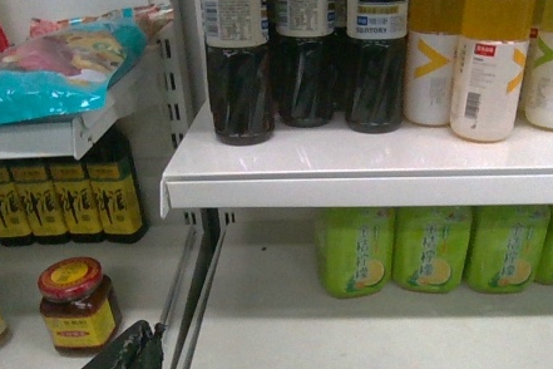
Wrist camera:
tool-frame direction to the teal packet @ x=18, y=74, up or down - down
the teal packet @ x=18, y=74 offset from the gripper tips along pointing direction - 35.9 centimetres
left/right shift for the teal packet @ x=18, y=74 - left: 26.0 centimetres
